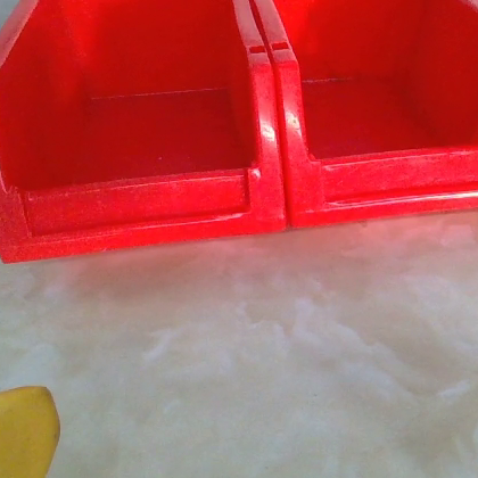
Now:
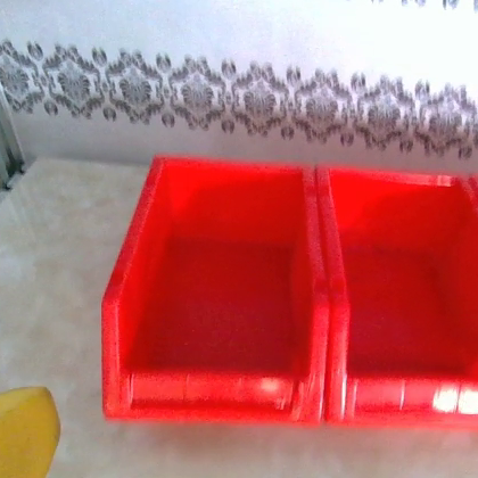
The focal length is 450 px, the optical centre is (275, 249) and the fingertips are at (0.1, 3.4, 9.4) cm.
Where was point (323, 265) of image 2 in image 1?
[260, 36]
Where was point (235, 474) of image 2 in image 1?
[187, 311]
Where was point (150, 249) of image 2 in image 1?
[44, 74]
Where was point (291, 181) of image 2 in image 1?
out of view
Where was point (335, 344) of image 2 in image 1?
[286, 114]
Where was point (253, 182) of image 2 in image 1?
out of view
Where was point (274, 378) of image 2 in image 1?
[217, 177]
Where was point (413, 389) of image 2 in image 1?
[396, 163]
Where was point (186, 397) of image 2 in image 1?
[105, 217]
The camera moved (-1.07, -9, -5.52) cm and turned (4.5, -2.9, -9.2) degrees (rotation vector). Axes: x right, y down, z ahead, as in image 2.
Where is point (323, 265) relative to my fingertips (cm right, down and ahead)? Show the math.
Same point in image 1: (260, 36)
Lens distortion: small
With the camera's turn undone = (260, 36) rotated by (-4.5, 2.9, 9.2) degrees = (313, 80)
Shift in y = 80 - 265 = -185 px
Pixels from centre = 80 - 249 = -169 px
Depth = (focal length * move down - pixels from centre * move ahead) / shift = (450 * (-9) - (-169) * (-5.52)) / (-185) = (-4050 - 932.88) / (-185) = -4982.88 / (-185) = 26.9 cm
Right of the camera = (x - centre x) * depth / focal length = (323 - 275) * 26.9 / 450 = 2.9 cm
Down from the camera = (y - centre y) * depth / focal length = (265 - 249) * 26.9 / 450 = 1.0 cm
From the fingertips = (right, down, depth) - fingertips = (2.9, 1.0, 26.9) - (0.1, 3.4, 9.4) = (2.8, -2.4, 17.5) cm
If I closed now, would that point be between the fingertips? no
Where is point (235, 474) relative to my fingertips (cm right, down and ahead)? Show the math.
Same point in image 1: (187, 311)
Lens distortion: small
With the camera's turn undone = (187, 311) rotated by (-4.5, 2.9, 9.2) degrees = (198, 333)
Shift in y = 333 - 474 = -141 px
Pixels from centre = 333 - 249 = 84 px
Depth = (focal length * move down - pixels from centre * move ahead) / shift = (450 * (-9) - 84 * (-5.52)) / (-141) = (-4050 - (-463.68)) / (-141) = -3586.32 / (-141) = 25.4 cm
Right of the camera ≈ -2.3 cm
Down from the camera ≈ 12.8 cm
From the fingertips = (right, down, depth) - fingertips = (-2.3, 12.8, 25.4) - (0.1, 3.4, 9.4) = (-2.4, 9.4, 16.0) cm
If I closed now, would that point be between the fingertips? no
